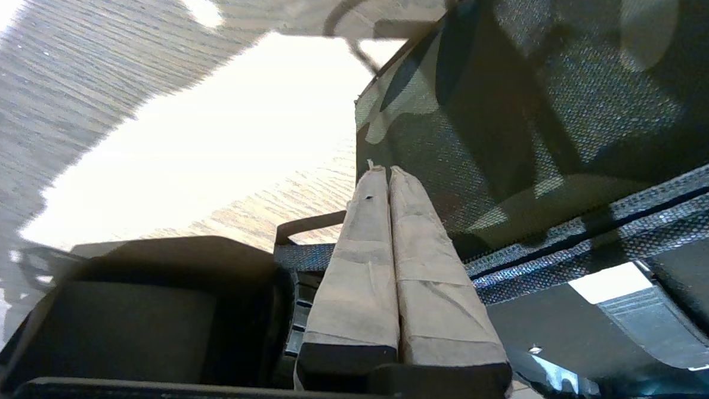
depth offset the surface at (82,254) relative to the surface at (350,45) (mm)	190
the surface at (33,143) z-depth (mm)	315
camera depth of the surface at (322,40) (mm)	256
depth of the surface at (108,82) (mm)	273
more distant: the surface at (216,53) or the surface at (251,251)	surface at (251,251)
